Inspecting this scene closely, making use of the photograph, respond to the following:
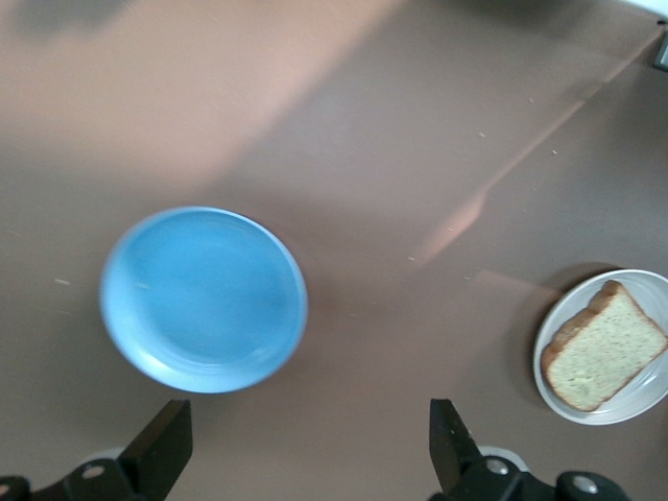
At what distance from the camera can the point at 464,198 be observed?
17.20 inches

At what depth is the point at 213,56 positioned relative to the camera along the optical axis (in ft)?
1.24

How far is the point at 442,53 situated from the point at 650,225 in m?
0.32

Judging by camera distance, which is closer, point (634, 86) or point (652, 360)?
point (634, 86)

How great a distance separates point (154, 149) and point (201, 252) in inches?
4.30

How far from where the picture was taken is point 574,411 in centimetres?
49.8

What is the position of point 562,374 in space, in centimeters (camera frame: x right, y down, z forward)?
(26.5, 14.1, 47.4)

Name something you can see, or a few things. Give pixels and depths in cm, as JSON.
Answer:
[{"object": "blue plate", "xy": [203, 299], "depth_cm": 42.7}]

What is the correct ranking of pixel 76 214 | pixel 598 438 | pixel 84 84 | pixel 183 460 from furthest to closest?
pixel 598 438 > pixel 76 214 > pixel 84 84 > pixel 183 460

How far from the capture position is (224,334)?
0.44 meters

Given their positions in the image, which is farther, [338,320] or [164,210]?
[338,320]

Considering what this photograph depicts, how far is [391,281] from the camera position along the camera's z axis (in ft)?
1.48

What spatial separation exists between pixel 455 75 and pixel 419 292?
231 mm

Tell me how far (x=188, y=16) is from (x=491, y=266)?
1.310 feet

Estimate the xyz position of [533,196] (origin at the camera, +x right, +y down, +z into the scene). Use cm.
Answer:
(21.7, -6.4, 44.4)

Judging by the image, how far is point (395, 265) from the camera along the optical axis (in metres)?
0.45

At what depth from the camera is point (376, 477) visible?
1.677ft

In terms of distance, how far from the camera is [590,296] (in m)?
0.47
